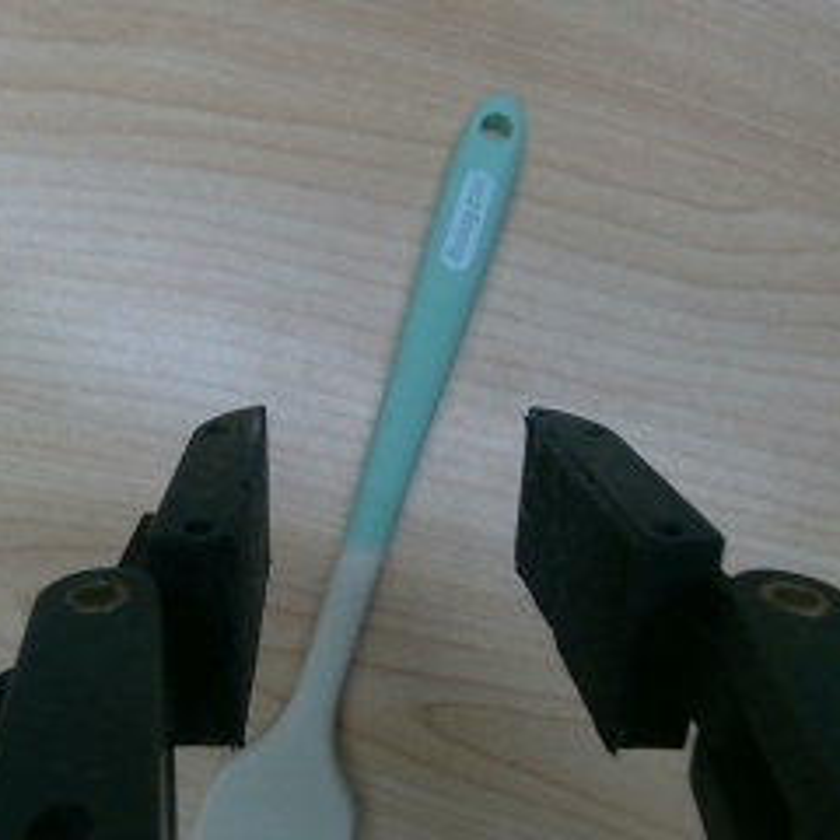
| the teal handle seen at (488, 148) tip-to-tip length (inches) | 4.3 |
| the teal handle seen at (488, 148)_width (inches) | 0.5 |
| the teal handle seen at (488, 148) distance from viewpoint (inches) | 6.9 |
